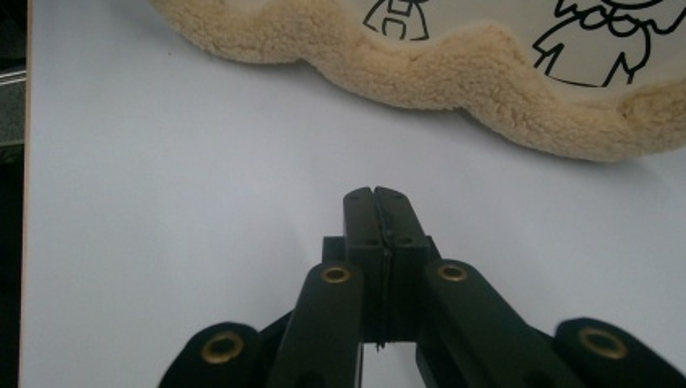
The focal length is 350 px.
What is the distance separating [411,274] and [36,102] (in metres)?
0.21

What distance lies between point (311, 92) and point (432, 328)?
15.2 cm

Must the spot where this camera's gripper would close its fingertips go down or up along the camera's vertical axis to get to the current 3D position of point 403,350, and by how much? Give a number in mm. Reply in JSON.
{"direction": "down", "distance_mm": 49}

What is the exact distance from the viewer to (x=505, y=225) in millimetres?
164

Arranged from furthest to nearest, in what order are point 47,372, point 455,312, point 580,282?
1. point 580,282
2. point 47,372
3. point 455,312

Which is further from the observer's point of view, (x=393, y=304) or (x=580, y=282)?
(x=580, y=282)

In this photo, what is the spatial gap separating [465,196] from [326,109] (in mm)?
84

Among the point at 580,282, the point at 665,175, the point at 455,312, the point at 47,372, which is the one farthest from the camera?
the point at 665,175

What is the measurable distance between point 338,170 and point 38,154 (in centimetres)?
14.2

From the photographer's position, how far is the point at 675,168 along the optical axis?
185mm

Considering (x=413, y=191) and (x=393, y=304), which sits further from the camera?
(x=413, y=191)

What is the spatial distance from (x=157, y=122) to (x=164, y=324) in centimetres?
9.9

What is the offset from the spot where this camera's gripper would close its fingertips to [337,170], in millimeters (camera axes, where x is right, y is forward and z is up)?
(-11, 58, 18)

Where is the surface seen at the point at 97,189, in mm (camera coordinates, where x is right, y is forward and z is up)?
(-111, 158, 2)

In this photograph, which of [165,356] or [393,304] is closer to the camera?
[393,304]

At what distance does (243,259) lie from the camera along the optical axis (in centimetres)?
14.8

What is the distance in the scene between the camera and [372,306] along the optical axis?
0.08 m

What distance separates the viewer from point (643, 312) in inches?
5.87

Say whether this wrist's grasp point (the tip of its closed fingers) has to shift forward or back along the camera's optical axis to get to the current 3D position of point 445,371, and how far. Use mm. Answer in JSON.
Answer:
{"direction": "back", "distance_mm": 49}

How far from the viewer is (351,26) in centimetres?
17.2

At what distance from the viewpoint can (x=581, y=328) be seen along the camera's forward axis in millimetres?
56

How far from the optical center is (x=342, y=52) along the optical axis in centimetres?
17.7

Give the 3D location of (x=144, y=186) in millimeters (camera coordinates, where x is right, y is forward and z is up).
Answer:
(-91, 160, 3)

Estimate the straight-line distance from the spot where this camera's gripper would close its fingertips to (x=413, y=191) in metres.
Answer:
0.06

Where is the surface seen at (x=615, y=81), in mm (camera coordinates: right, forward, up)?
(128, 163, 52)

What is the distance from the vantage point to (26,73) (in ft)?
0.61

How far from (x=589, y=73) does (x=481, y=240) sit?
0.10 m
